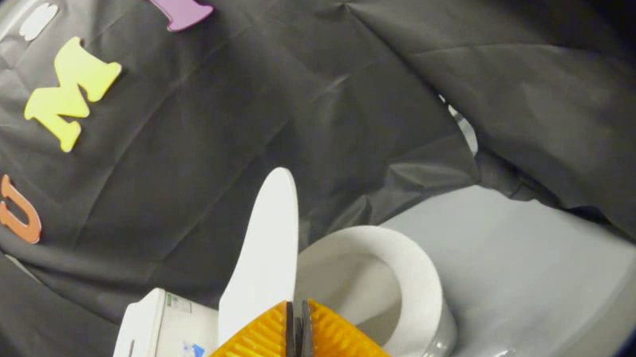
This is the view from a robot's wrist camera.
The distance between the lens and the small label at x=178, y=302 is 18.3 in.
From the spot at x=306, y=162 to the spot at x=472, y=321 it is 31.0 in.
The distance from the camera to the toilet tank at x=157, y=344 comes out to 12.2 in.
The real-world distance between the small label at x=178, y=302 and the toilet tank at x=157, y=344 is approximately 6.3 in.
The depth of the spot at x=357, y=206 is 41.7 in.
